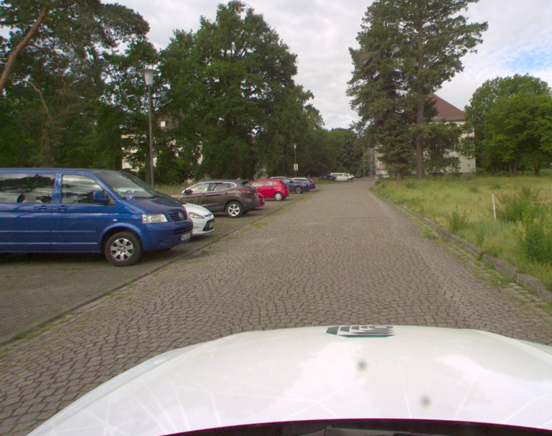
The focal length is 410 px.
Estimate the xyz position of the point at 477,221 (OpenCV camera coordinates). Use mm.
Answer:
(5074, 125, 9579)

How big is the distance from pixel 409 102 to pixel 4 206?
4084cm

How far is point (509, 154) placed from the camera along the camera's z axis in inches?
1861

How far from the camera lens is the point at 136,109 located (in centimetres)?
4937

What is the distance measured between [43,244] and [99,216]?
1.22m

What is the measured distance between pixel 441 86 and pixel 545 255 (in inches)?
1761

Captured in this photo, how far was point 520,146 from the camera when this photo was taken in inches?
1907

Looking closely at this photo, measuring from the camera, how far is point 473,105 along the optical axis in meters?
64.3

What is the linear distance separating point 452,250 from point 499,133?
1999 inches

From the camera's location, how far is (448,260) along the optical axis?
22.3 ft

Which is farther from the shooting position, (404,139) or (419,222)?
(404,139)

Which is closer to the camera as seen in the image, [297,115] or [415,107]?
[415,107]

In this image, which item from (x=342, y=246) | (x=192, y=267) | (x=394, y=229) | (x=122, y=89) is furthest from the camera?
(x=122, y=89)

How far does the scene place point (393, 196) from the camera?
23.8 meters

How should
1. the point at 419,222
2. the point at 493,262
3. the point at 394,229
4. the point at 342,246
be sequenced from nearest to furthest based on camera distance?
the point at 493,262, the point at 342,246, the point at 394,229, the point at 419,222

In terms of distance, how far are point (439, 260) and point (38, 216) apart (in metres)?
7.70

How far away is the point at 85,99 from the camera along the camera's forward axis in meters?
36.3

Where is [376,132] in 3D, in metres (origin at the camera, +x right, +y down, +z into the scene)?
(12.50, -10.33, 48.10)

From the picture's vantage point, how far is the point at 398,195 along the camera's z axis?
2360cm

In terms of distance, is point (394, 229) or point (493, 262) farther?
point (394, 229)

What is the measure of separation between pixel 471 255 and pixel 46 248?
824 cm

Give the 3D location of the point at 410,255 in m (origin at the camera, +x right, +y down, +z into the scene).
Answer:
(2.50, 0.70, 7.33)

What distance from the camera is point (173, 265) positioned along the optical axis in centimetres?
880
